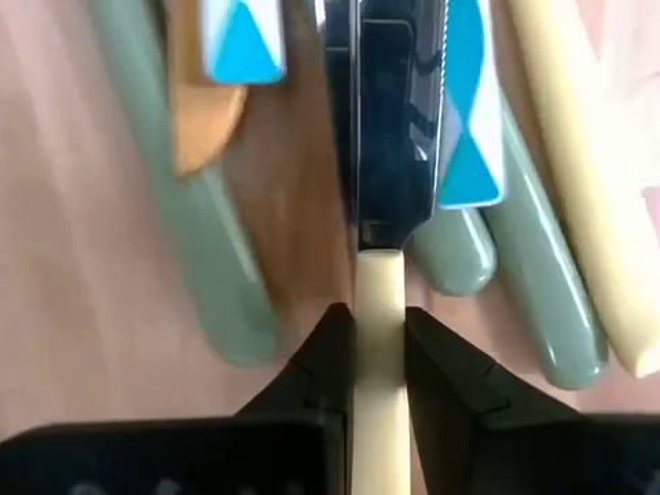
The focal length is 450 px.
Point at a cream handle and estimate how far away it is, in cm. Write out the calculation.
Pixel: (622, 263)
Endpoints: (558, 194), (628, 172)
Size in the image = √((628 − 558)² + (194 − 172)²) = 73 px
Real size ≈ 1.8 cm
Depth = focal length × real size / size in the image = 450 × 1.8 / 73 = 11.1 cm
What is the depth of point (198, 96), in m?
0.092
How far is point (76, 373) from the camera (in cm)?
11.9
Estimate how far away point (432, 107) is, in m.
0.083
